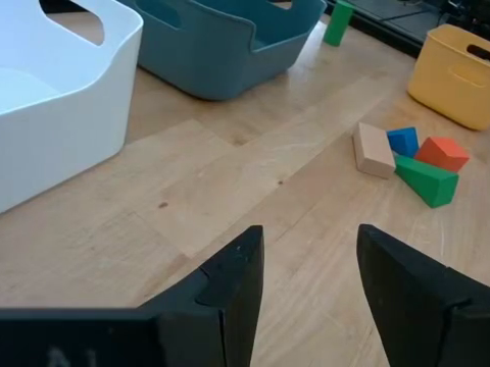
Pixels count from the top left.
Suppose a check flags an error unless the blue block located at (402, 138) sits left of the gripper from the camera's view. Would the check pass?
[1] yes [2] no
=> 2
With the camera's rightward direction counted as positive, is the sideways correction the gripper needs to line up with the blue block located at (402, 138) negative or positive?
[1] positive [2] negative
=> 1
If an object sitting exactly at the photo's centre swapped places with the tan block located at (375, 159), which way would that object move, left or right?
[1] left [2] right
=> 2
